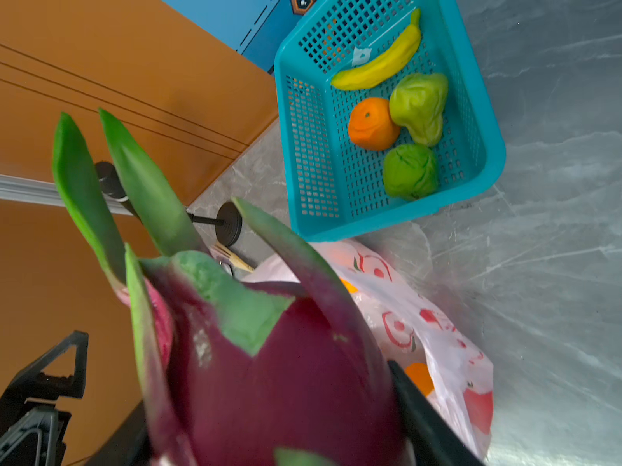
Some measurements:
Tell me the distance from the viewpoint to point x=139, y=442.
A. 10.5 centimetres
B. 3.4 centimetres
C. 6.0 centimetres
C
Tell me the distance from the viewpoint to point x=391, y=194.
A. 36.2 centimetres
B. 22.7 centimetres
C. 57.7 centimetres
A
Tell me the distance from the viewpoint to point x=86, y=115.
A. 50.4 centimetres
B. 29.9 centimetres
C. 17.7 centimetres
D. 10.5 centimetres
A
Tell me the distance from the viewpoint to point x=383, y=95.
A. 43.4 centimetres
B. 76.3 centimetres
A
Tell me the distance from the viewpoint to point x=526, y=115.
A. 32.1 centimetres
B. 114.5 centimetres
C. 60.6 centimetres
A
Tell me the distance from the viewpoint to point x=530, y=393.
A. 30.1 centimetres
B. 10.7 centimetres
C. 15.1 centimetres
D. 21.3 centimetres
A
